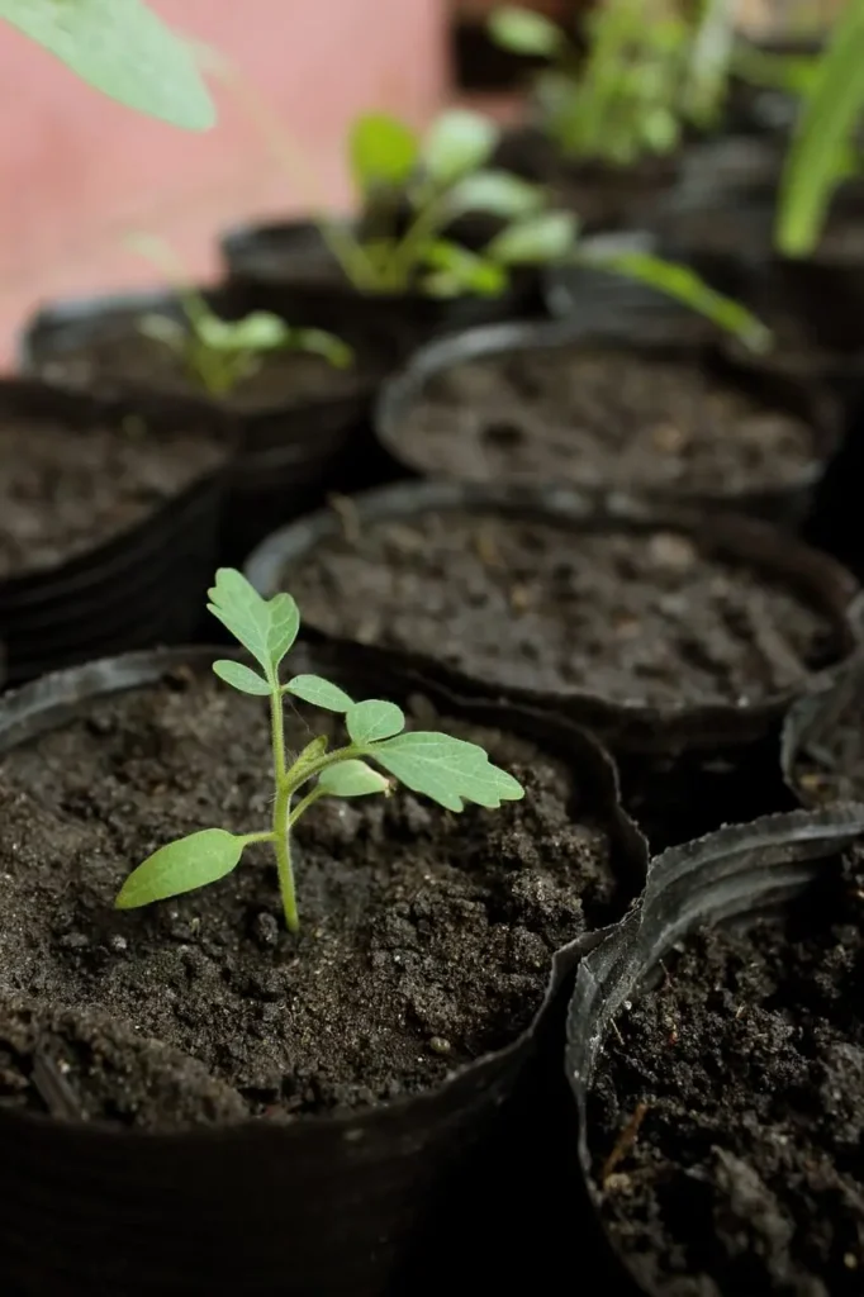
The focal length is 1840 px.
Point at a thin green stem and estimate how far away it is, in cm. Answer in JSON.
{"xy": [283, 812], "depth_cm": 27.8}
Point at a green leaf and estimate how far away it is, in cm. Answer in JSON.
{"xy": [688, 293], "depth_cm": 45.6}
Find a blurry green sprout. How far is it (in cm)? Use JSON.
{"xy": [497, 194], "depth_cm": 50.5}
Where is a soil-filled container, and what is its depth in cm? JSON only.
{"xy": [574, 607], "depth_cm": 37.8}
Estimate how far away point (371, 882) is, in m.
0.302
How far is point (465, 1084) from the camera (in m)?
0.263
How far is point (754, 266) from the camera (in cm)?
55.7
